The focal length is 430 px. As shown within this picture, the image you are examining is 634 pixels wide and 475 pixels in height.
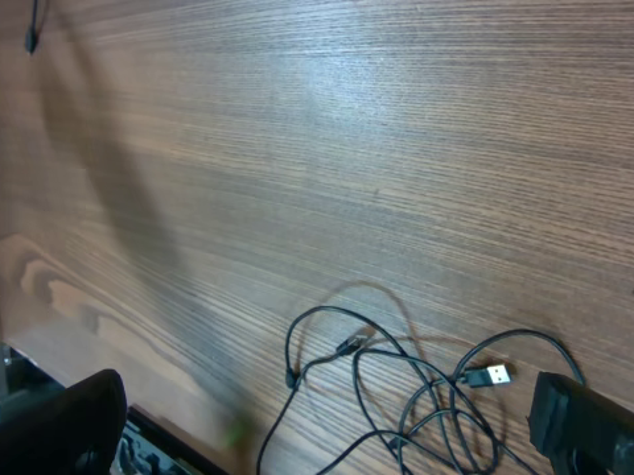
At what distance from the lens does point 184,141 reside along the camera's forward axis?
41.6 cm

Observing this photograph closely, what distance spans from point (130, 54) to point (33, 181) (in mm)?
290

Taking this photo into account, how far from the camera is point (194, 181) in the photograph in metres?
0.42

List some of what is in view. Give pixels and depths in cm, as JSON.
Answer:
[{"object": "knot", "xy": [456, 380], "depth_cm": 30.5}, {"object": "silver USB plug", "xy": [494, 376], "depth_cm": 28.4}]

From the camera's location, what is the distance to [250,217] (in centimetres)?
38.9

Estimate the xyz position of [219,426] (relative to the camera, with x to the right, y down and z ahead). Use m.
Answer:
(-0.109, 0.214, 0.488)

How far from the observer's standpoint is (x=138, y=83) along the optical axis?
437 mm

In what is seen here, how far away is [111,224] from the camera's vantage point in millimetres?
521

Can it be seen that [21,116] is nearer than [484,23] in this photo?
No

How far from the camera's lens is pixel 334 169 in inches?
12.93

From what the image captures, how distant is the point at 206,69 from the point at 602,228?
0.33 meters

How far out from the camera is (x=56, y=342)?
0.69 meters

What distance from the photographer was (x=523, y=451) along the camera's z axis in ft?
0.95

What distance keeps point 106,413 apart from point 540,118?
253mm

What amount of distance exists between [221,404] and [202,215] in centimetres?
21.2

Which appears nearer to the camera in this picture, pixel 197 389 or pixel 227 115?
pixel 227 115

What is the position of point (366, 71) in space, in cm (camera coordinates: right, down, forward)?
(3.5, -11.6, 29.6)

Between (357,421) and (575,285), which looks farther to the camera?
(357,421)
